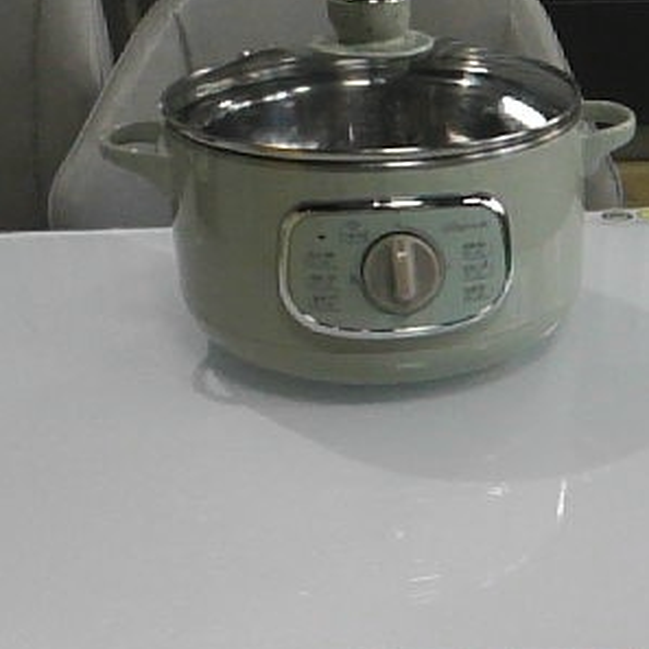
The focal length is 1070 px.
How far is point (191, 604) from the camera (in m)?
0.457
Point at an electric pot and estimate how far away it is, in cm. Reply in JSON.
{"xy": [368, 234], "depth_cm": 53.4}
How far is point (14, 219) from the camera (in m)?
1.369
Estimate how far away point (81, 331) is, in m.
0.683
